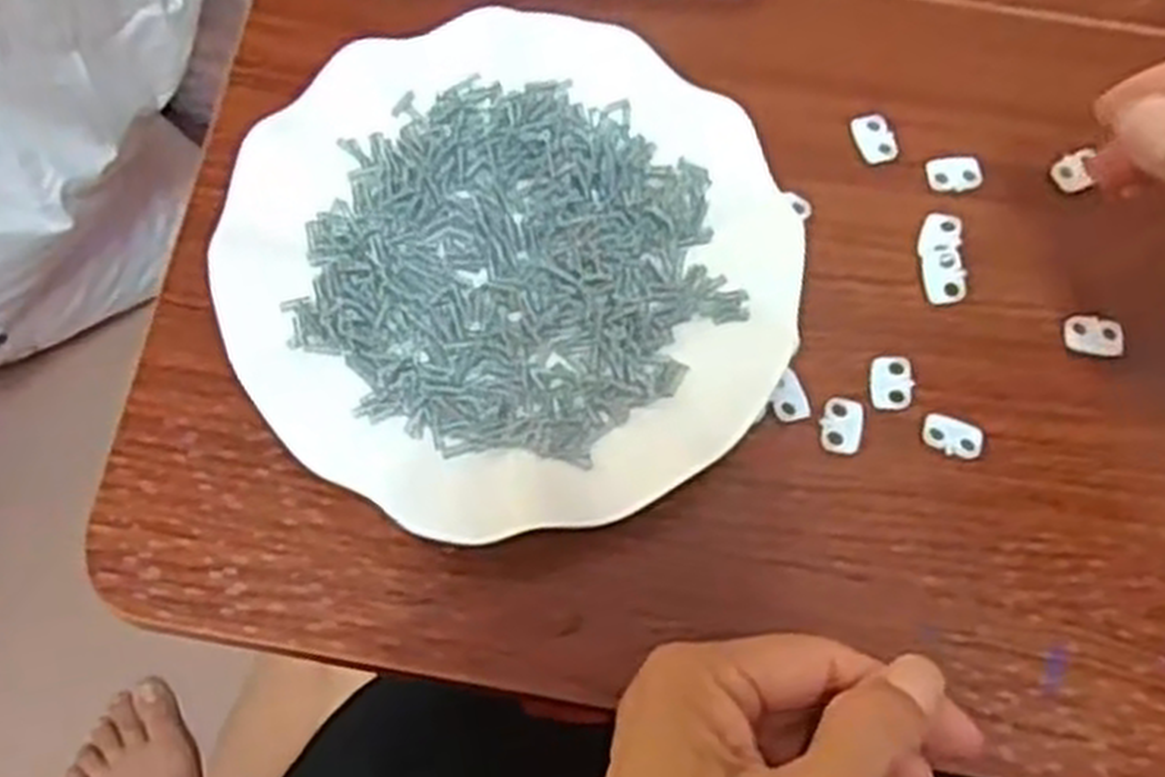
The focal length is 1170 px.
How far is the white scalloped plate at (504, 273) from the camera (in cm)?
39.0
